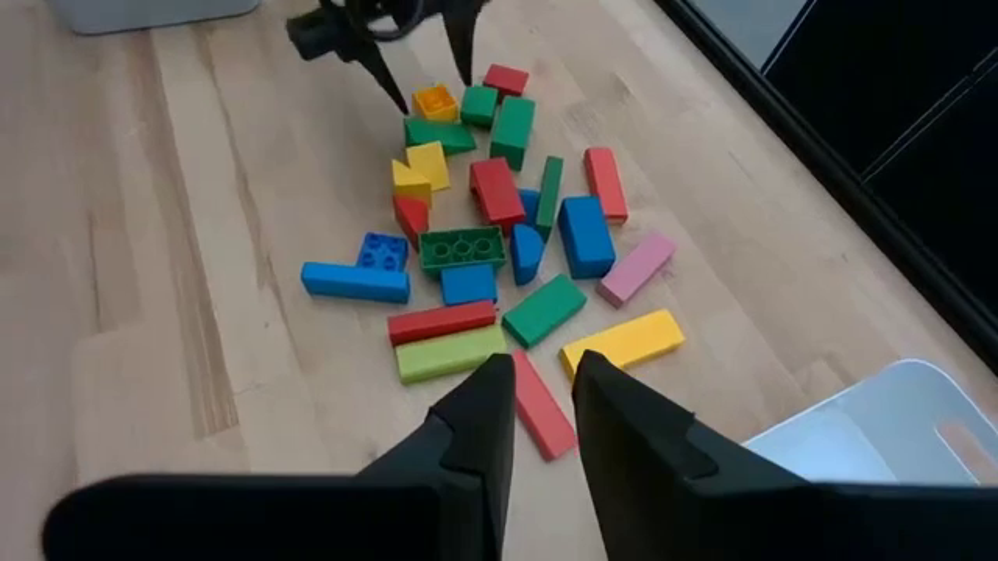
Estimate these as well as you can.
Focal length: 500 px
The way the pink bar @ (640, 265) must go, vertically in the frame, to land at the long green block @ (515, 119) is up.
Looking at the image, the stray blue block @ (583, 228) is positioned relative to the long green block @ (515, 119) in this vertical direction: down.
